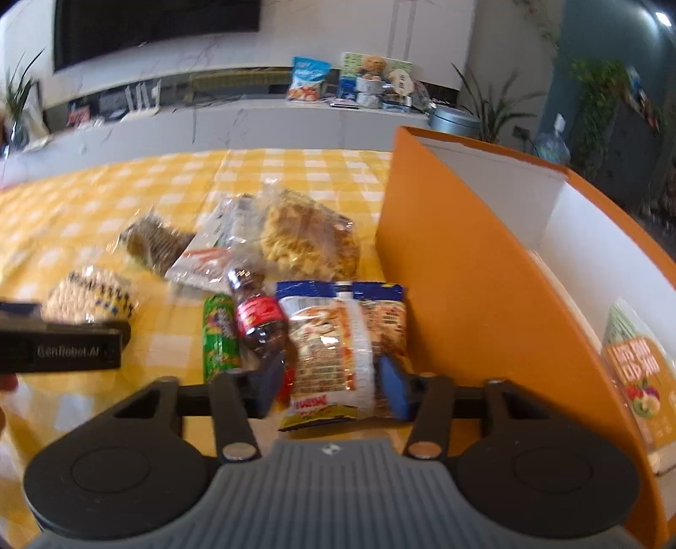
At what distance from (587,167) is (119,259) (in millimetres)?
2803

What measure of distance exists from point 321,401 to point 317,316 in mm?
46

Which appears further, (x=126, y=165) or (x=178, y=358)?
(x=126, y=165)

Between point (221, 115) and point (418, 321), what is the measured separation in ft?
4.780

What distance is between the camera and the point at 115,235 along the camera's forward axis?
0.916ft

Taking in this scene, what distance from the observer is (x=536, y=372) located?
8.6 centimetres

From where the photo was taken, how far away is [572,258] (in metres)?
0.269

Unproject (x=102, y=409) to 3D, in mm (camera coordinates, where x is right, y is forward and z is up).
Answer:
(-142, 146, -77)

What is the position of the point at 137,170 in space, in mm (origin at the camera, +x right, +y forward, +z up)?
(-313, 413, 183)

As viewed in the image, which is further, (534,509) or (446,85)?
(446,85)

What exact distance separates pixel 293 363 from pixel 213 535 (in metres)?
0.125

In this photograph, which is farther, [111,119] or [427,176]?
[111,119]

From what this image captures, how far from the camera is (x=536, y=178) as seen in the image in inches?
10.45

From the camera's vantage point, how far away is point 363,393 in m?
0.150

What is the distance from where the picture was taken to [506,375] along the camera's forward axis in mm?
103

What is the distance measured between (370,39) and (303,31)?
1.182 feet

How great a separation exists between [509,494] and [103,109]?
2069 millimetres

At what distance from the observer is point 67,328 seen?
0.110m

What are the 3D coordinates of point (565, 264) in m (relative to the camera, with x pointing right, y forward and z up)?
(0.257, 0.281, 0.023)

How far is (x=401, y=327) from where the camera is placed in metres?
0.183

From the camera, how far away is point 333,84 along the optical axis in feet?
4.810

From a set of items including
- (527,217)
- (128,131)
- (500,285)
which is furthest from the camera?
(128,131)

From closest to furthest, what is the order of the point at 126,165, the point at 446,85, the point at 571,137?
the point at 126,165 → the point at 446,85 → the point at 571,137
